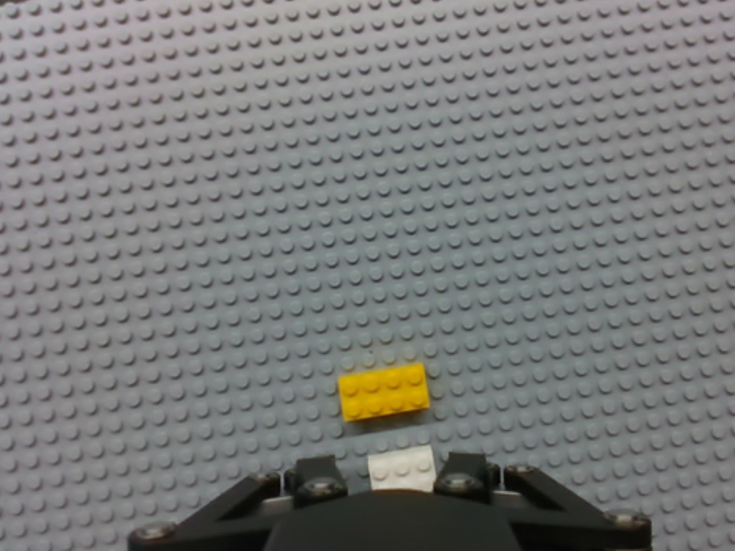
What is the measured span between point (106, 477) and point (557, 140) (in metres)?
0.213

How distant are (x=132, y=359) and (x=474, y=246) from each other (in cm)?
13.6

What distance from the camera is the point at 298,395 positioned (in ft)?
0.890

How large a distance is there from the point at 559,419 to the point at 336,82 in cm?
15.5

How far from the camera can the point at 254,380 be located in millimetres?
271

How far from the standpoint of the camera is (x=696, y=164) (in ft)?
0.887

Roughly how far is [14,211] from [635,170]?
0.235 metres

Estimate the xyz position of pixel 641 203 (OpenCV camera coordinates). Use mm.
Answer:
(106, -28, 271)

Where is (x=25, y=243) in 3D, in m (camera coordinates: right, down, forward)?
(-0.127, -0.012, 0.272)

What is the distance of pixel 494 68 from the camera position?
0.273 m

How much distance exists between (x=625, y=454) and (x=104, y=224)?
0.708 feet

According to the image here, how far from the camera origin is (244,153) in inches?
10.75

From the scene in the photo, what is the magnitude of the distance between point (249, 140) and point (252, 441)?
113mm

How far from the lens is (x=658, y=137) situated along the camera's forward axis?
27.2cm

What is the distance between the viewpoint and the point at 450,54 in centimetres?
27.3

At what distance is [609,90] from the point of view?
27.3 cm

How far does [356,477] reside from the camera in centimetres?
27.1

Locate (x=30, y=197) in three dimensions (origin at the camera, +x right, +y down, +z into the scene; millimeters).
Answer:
(-125, -29, 272)
